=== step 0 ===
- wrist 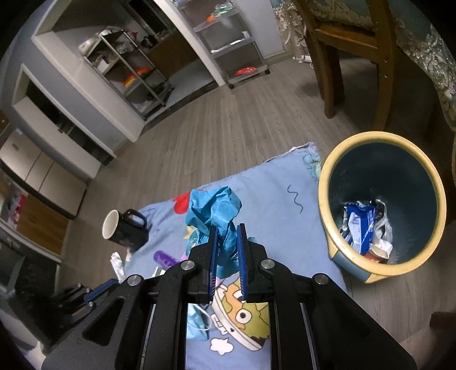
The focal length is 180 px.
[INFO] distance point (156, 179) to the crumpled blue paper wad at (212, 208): 101.4 centimetres
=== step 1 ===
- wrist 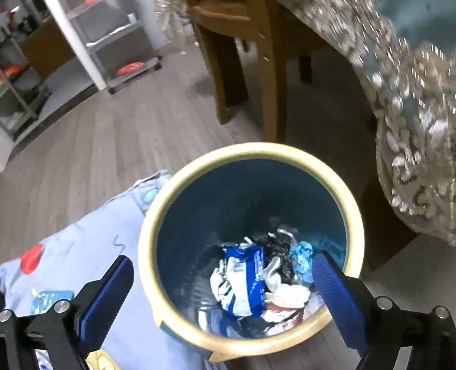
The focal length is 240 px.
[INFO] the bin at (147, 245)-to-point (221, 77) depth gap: 37.2 centimetres
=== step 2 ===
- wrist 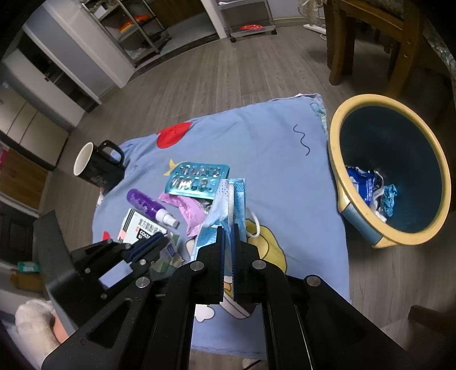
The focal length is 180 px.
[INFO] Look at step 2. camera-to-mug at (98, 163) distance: 29.8 centimetres
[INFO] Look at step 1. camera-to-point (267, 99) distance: 39.5 centimetres
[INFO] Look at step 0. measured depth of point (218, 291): 28.0 centimetres
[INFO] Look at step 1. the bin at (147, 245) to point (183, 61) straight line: 120.8 centimetres
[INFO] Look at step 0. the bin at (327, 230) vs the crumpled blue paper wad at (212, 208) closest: The crumpled blue paper wad
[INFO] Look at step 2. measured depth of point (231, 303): 20.4 centimetres
